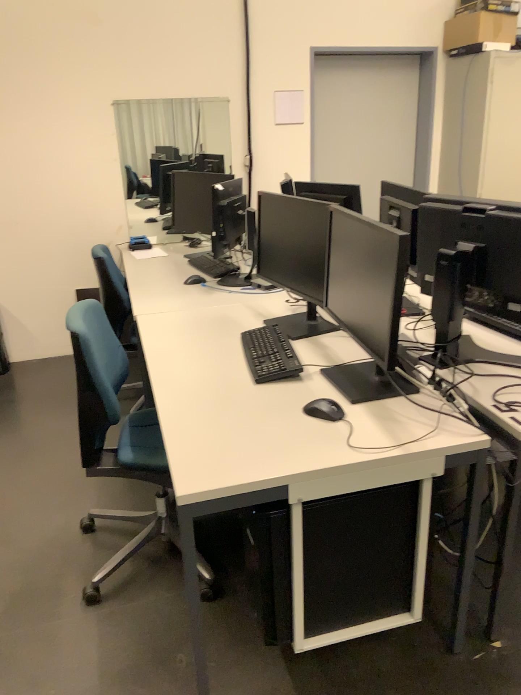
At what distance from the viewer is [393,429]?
1522 mm

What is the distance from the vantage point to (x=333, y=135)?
4.35 m

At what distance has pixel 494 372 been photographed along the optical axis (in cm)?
184

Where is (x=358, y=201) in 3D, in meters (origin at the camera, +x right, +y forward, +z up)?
(0.46, 2.68, 0.64)

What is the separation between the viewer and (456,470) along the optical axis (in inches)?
60.0

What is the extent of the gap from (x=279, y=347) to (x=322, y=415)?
1.62 feet

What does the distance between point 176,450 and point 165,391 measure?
37cm

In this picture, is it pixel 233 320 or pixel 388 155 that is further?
pixel 388 155

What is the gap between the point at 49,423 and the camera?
317 cm

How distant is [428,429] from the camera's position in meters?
1.51

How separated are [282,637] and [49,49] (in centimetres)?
350

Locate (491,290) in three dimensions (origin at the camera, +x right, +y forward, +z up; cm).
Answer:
(74, 185, 16)

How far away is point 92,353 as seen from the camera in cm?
202

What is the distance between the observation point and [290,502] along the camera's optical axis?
4.55ft

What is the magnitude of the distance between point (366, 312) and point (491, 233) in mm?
515

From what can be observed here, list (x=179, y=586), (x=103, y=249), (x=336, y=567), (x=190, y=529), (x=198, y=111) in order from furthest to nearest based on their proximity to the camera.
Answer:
(x=198, y=111), (x=103, y=249), (x=179, y=586), (x=336, y=567), (x=190, y=529)

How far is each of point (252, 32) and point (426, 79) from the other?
4.52 ft

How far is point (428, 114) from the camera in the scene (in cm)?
433

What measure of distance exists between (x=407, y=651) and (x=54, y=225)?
326cm

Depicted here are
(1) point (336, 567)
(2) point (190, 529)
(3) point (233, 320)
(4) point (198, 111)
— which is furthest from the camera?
(4) point (198, 111)

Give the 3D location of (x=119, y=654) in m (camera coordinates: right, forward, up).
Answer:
(-0.42, 1.75, -0.95)

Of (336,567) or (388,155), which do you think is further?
(388,155)
